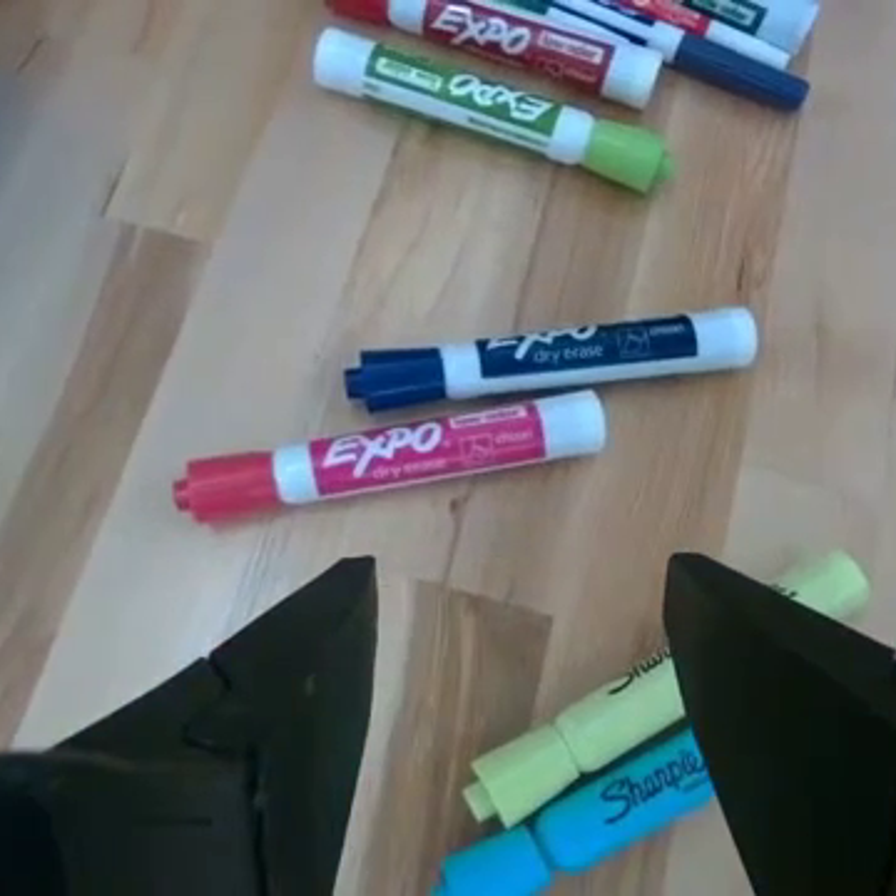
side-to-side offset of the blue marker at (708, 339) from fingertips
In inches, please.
Right: 2.5 inches.
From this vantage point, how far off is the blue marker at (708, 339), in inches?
9.3 inches.
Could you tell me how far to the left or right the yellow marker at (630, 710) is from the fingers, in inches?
Right: 1.4 inches.
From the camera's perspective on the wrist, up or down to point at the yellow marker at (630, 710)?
Down.
